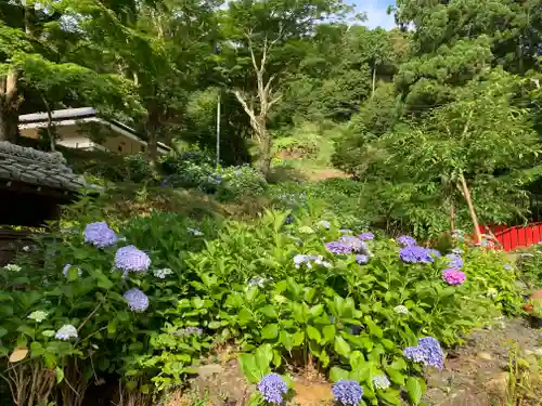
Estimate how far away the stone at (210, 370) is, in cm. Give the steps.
Endpoints: (196, 373), (224, 368)
True size ≈ 16.1 cm
Size in pixels = √((224 - 196)² + (373 - 368)²) = 28 px
Focal length ≈ 440 px
Distance from the camera = focal length × true size / size in pixels = 440 × 16.1 / 28 = 253.0 cm
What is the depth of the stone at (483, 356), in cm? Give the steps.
Endpoints: (477, 354), (492, 359)
True size ≈ 11.5 cm
Size in pixels = √((492 - 477)² + (359 - 354)²) = 16 px
Distance from the camera = focal length × true size / size in pixels = 440 × 11.5 / 16 = 316.2 cm
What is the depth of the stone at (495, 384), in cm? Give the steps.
Endpoints: (502, 372), (502, 397)
True size ≈ 15.8 cm
Size in pixels = 397 - 372 = 25 px
Distance from the camera = focal length × true size / size in pixels = 440 × 15.8 / 25 = 278.1 cm
